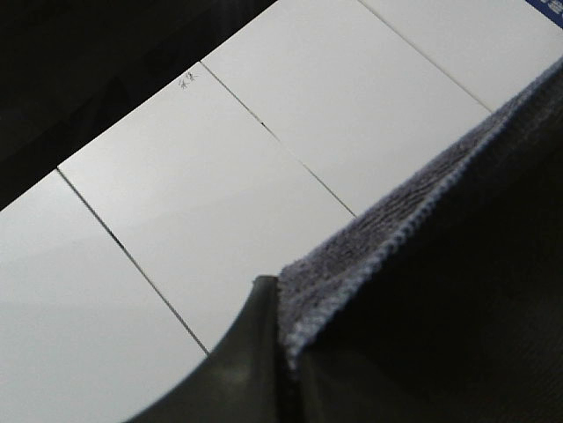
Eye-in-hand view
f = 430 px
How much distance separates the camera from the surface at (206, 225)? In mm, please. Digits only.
896
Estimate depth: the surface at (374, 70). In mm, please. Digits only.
1017
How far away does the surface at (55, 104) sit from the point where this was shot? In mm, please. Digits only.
2319
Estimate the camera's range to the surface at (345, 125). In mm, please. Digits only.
979
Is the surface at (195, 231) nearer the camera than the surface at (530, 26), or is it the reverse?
surface at (195, 231)
